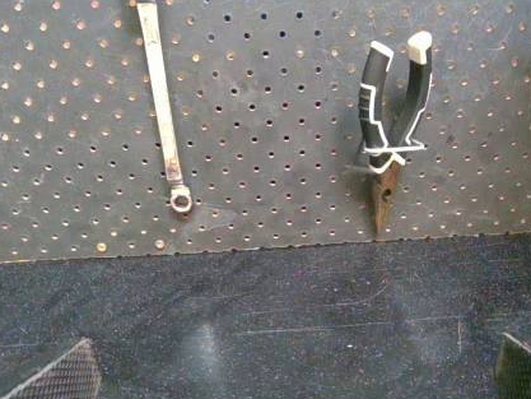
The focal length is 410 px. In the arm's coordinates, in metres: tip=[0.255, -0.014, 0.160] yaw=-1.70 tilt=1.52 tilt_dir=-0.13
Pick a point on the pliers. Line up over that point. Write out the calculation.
Pliers: at (386, 145)
Spot straight below the gripper: below the picture
Error right in the picture ≈ 0.059 m
Error up in the picture ≈ 0.228 m
Picture right, in the arm's axes = (cos(yaw), sin(yaw)) = (cos(-1.70), sin(-1.70)) = (-0.129, -0.992)
Picture up, in the arm's axes = (-sin(yaw), cos(yaw)) = (0.992, -0.129)
Move = error right · picture right + error up · picture up = 0.059 · (-0.129, -0.992) + 0.228 · (0.992, -0.129) = (0.219, -0.088) m
Goal = tip + move = (0.255, -0.014) + (0.219, -0.088) = (0.474, -0.102) m
Length of the move = √(0.219² + (-0.088)²) = 0.236 m
Lined up before the move (within 0.02 m)? 0.236 ≥ 0.02, so no
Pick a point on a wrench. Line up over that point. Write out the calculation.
Wrench: at (180, 203)
Spot straight below the gripper: below the picture
Error right in the picture ≈ -0.109 m
Error up in the picture ≈ 0.240 m
Picture right, in the arm's axes = (cos(yaw), sin(yaw)) = (cos(-1.70), sin(-1.70)) = (-0.129, -0.992)
Picture up, in the arm's axes = (-sin(yaw), cos(yaw)) = (0.992, -0.129)
Move = error right · picture right + error up · picture up = -0.109 · (-0.129, -0.992) + 0.240 · (0.992, -0.129) = (0.252, 0.077) m
Goal = tip + move = (0.255, -0.014) + (0.252, 0.077) = (0.507, 0.063) m
Length of the move = √(0.252² + 0.077²) = 0.264 m
Lined up before the move (within 0.02 m)? 0.264 ≥ 0.02, so no
